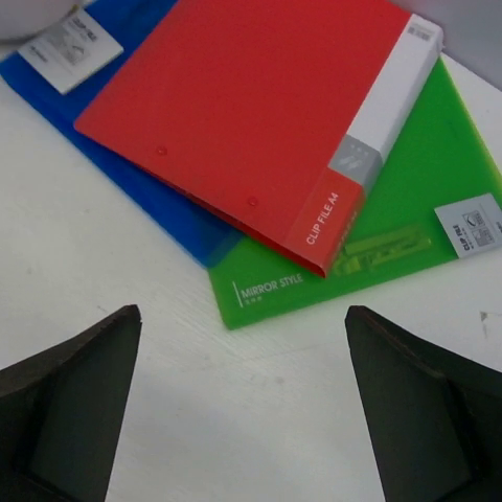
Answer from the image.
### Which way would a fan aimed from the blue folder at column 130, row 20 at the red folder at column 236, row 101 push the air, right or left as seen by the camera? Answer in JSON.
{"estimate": "right"}

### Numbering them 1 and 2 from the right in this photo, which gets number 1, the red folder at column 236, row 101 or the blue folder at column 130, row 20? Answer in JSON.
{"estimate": "the red folder"}

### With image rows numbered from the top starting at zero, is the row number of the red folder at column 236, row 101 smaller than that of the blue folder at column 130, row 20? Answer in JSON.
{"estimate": "no"}

